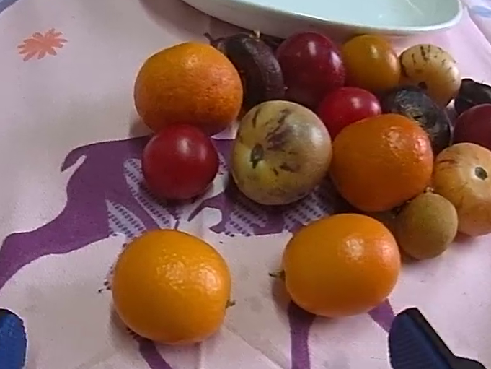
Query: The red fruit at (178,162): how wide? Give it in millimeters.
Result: about 29 millimeters
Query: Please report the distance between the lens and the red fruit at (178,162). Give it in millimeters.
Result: about 168 millimeters
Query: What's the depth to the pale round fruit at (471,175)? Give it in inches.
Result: about 7 inches
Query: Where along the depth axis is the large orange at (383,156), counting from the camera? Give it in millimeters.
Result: about 163 millimeters
